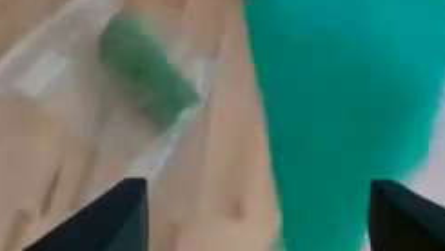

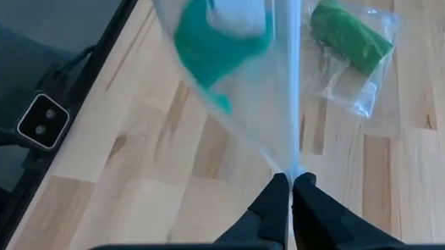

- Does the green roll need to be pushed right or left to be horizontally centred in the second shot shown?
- Left
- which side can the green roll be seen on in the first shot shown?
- Left
